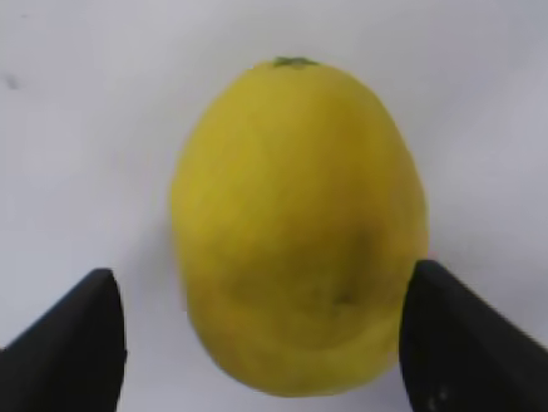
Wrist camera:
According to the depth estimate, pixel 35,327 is 93 mm from the camera.
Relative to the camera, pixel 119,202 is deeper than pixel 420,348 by 66 mm.
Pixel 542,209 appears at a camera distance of 168 mm.
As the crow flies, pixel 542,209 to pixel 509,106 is 31 mm.
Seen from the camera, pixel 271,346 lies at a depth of 129 mm.
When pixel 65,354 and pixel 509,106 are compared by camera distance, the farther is pixel 509,106.
